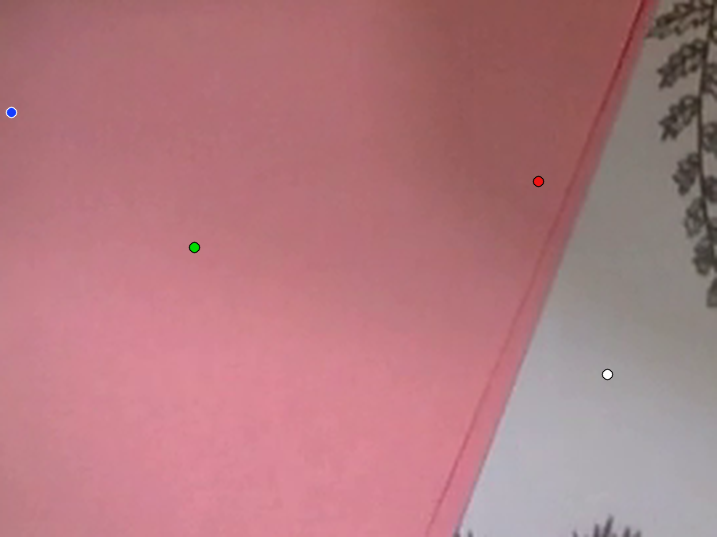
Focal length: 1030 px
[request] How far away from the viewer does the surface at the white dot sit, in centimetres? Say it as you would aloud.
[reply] Seven centimetres.
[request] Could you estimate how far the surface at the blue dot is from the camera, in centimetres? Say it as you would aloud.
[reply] Thirteen centimetres.
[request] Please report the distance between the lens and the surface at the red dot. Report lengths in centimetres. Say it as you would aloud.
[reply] Eight centimetres.
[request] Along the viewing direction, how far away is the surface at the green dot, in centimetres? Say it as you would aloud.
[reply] Ten centimetres.
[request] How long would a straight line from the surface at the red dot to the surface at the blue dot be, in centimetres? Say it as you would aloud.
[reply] Eight centimetres.
